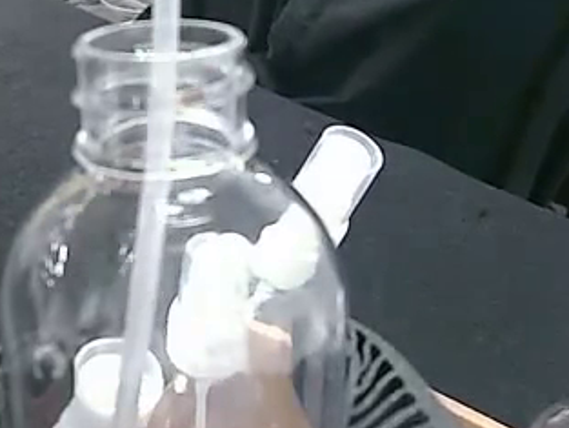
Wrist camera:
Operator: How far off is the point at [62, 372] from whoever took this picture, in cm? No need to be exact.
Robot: ~10 cm.
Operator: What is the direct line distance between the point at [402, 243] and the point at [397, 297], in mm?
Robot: ~38 mm.
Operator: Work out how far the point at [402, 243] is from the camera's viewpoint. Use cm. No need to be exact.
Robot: ~41 cm.
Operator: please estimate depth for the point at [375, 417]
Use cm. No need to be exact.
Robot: ~10 cm.
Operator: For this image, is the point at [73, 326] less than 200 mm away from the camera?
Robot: Yes.
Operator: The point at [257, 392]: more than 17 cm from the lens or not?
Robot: No.
